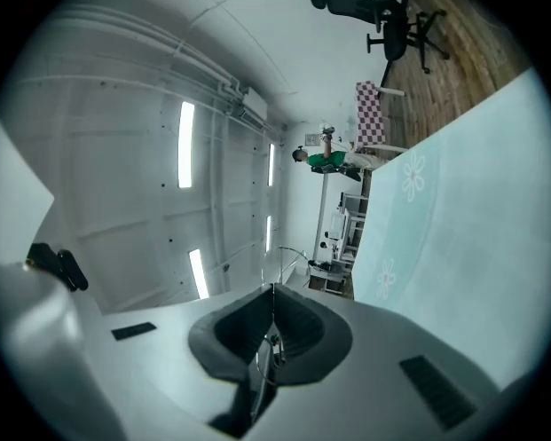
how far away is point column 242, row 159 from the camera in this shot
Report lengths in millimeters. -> I'd estimate 3238 millimeters.
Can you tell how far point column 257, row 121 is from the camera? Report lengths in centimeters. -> Roughly 266.8 centimeters from the viewpoint.
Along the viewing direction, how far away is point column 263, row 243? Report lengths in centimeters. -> It's about 453.3 centimeters away.
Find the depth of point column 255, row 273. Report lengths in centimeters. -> Roughly 447.7 centimeters from the viewpoint.
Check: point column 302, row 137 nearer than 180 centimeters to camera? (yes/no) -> no
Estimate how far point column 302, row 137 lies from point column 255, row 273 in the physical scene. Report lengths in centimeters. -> Roughly 481.7 centimeters in a straight line.
